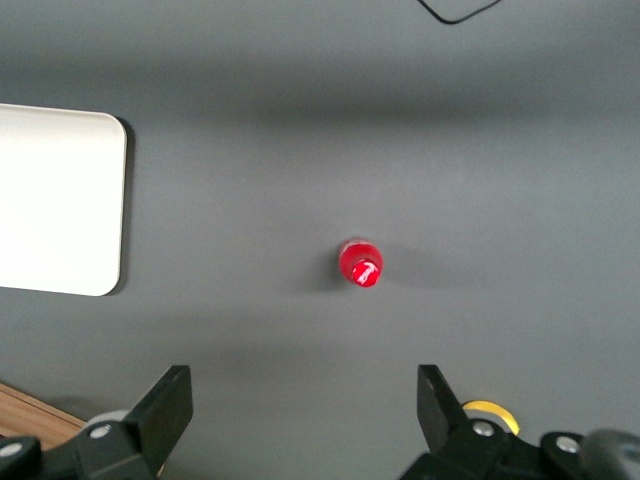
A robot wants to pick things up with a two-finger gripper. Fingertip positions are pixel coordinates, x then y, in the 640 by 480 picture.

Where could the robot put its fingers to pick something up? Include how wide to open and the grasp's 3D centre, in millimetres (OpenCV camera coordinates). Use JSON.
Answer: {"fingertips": [[343, 274], [381, 262]], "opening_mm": 43, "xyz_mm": [42, 31, 423]}

